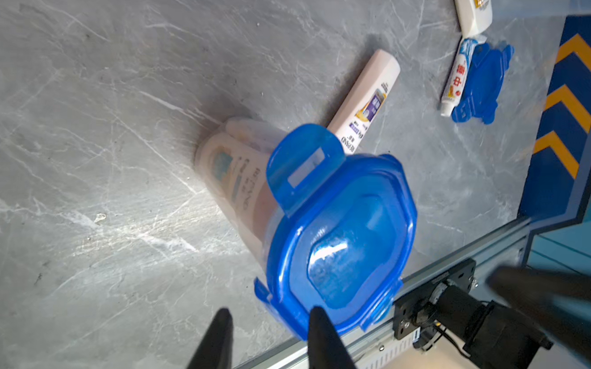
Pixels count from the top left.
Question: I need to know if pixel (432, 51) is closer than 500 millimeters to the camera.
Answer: yes

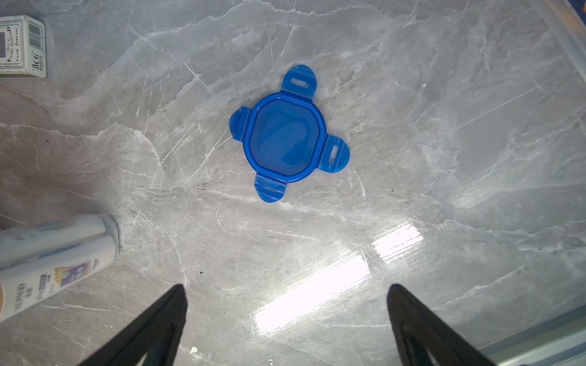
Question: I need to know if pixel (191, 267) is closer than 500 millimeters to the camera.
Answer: yes

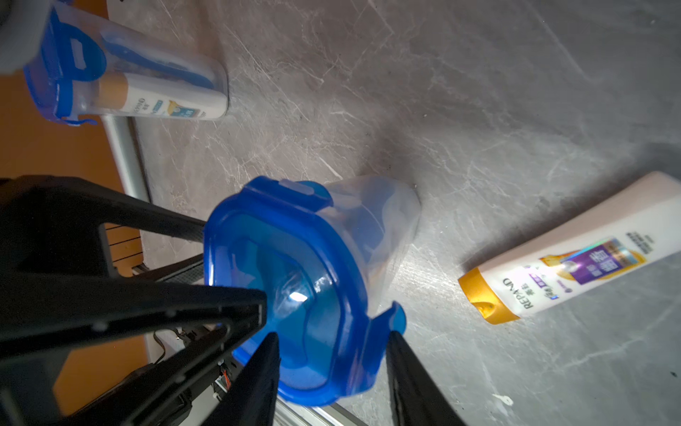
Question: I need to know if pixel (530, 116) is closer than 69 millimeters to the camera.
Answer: no

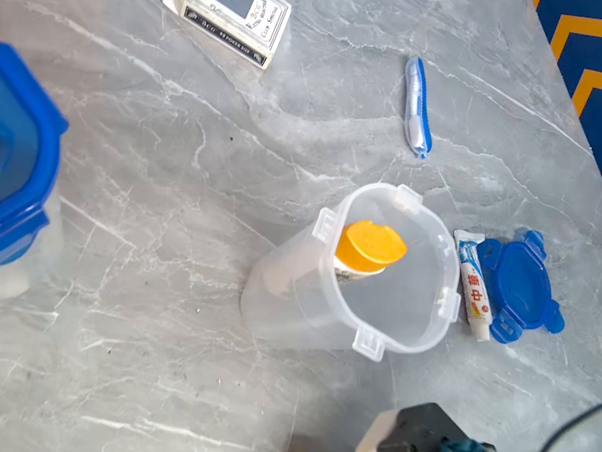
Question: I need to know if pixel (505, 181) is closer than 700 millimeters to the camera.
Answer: yes

